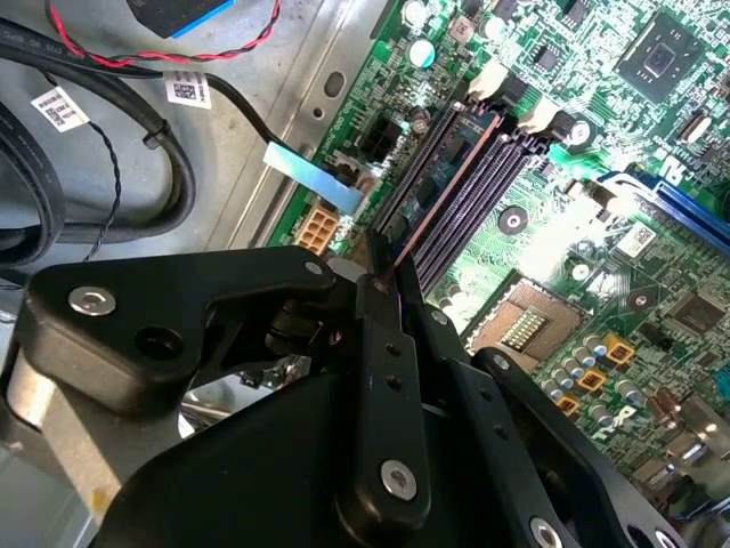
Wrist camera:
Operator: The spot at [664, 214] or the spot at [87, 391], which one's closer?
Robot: The spot at [87, 391] is nearer.
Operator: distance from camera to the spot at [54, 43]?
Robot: Approximately 0.132 m.
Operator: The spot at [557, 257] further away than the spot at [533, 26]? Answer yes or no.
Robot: yes
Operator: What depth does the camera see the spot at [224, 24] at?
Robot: I'd say 0.155 m.
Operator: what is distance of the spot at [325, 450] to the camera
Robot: Roughly 0.071 m from the viewpoint.
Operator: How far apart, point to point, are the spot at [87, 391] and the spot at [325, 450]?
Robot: Around 0.037 m, point to point.
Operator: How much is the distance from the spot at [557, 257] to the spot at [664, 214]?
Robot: ~0.045 m
